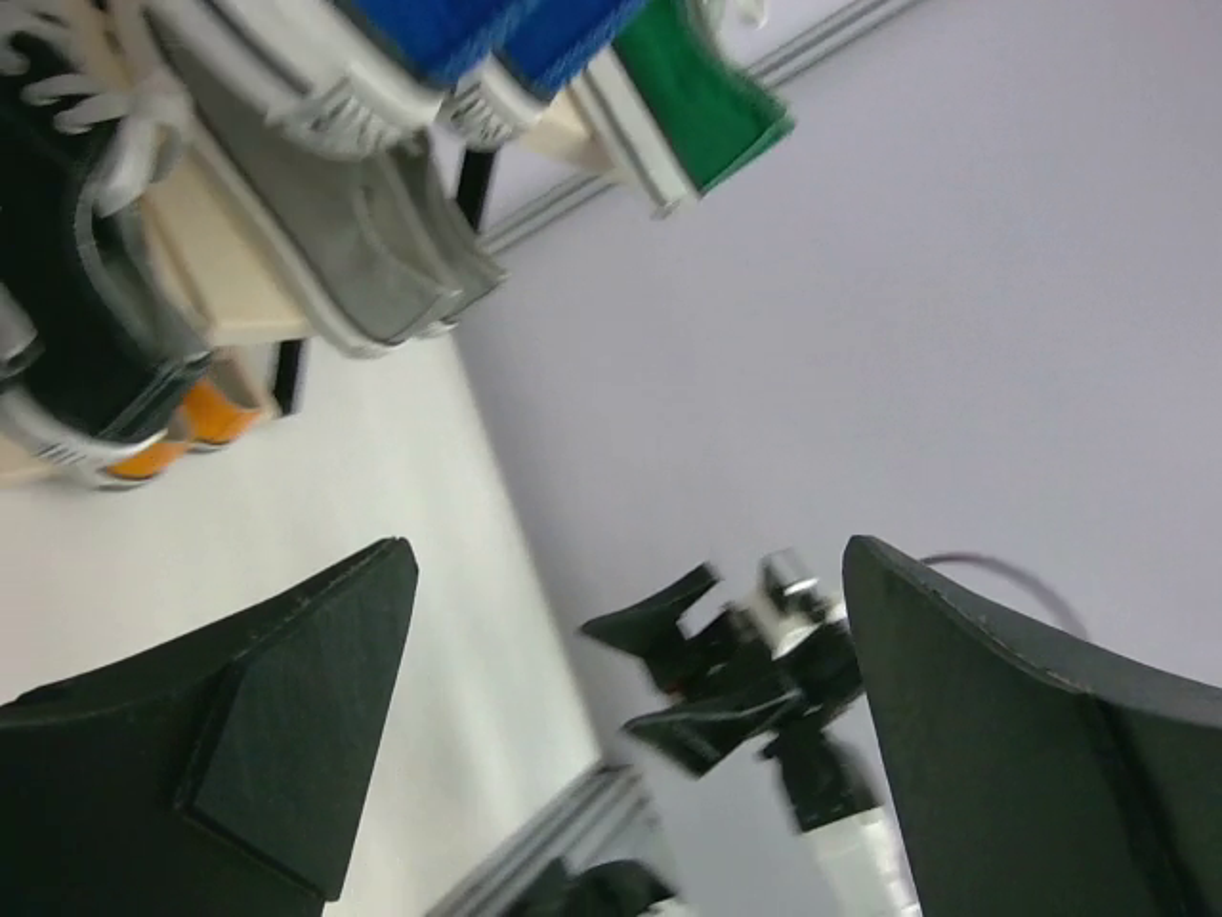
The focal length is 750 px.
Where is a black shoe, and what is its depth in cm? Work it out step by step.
Location: (121, 362)
Endpoints: (104, 92), (104, 463)
Apparent span = 463 - 92 = 371 px
Actual span ≈ 13.2 cm
Depth = focal length * actual span / apparent span = 750 * 13.2 / 371 = 26.7 cm
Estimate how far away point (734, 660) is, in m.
0.575
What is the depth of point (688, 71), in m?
0.331
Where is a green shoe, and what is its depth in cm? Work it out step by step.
Location: (680, 119)
Endpoints: (613, 156), (728, 60)
Apparent span = sqrt((728 - 613)^2 + (156 - 60)^2) = 150 px
Actual span ≈ 6.7 cm
Depth = focal length * actual span / apparent span = 750 * 6.7 / 150 = 33.5 cm
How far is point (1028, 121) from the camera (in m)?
0.790
